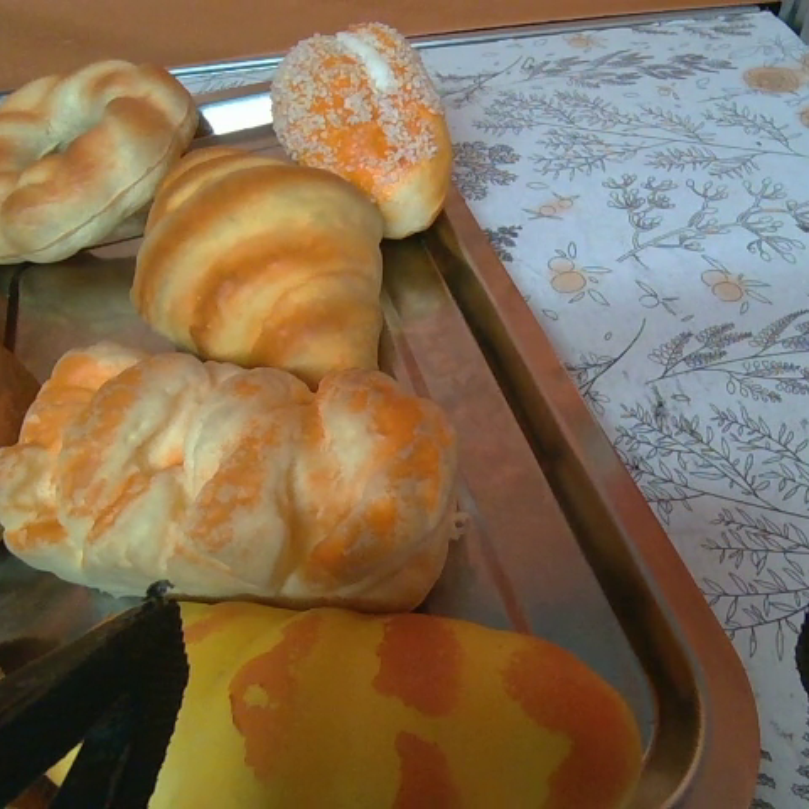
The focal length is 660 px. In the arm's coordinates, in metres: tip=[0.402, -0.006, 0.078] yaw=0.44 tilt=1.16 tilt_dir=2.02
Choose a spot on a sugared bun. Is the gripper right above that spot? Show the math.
Sugared bun: pixel (359, 108)
Going straight down, the gripper lands at: (497, 696)
Error right in the image ≈ -0.043 m
Error up in the image ≈ 0.188 m
Image right, in the arm's axes = (cos(yaw), sin(yaw)) = (cos(0.44), sin(0.44)) = (0.905, 0.426)
Image up, in the arm's axes = (-sin(yaw), cos(yaw)) = (-0.426, 0.905)
Move = error right · image right + error up · image up = -0.043 · (0.905, 0.426) + 0.188 · (-0.426, 0.905) = (-0.119, 0.152) m
Target = tip + move = (0.402, -0.006) + (-0.119, 0.152) = (0.283, 0.146) m
Length of the move = √((-0.119)² + 0.152²) = 0.193 m
Lined up (within 0.02 m)? 0.193 ≥ 0.02, so no
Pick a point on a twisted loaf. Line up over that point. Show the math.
Twisted loaf: pixel (226, 482)
Going straight down, the gripper lands at: (497, 696)
Error right in the image ≈ -0.057 m
Error up in the image ≈ 0.041 m
Image right, in the arm's axes = (cos(yaw), sin(yaw)) = (cos(0.44), sin(0.44)) = (0.905, 0.426)
Image up, in the arm's axes = (-sin(yaw), cos(yaw)) = (-0.426, 0.905)
Move = error right · image right + error up · image up = -0.057 · (0.905, 0.426) + 0.041 · (-0.426, 0.905) = (-0.069, 0.013) m
Target = tip + move = (0.402, -0.006) + (-0.069, 0.013) = (0.333, 0.007) m
Length of the move = √((-0.069)² + 0.013²) = 0.070 m
Lined up already (within 0.02 m)? 0.070 ≥ 0.02, so no
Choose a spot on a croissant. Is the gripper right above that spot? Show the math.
Croissant: pixel (258, 255)
Going straight down, the gripper lands at: (497, 696)
Error right in the image ≈ -0.066 m
Error up in the image ≈ 0.120 m
Image right, in the arm's axes = (cos(yaw), sin(yaw)) = (cos(0.44), sin(0.44)) = (0.905, 0.426)
Image up, in the arm's axes = (-sin(yaw), cos(yaw)) = (-0.426, 0.905)
Move = error right · image right + error up · image up = -0.066 · (0.905, 0.426) + 0.120 · (-0.426, 0.905) = (-0.111, 0.080) m
Target = tip + move = (0.402, -0.006) + (-0.111, 0.080) = (0.291, 0.074) m
Length of the move = √((-0.111)² + 0.080²) = 0.137 m
Lined up (within 0.02 m)? 0.137 ≥ 0.02, so no
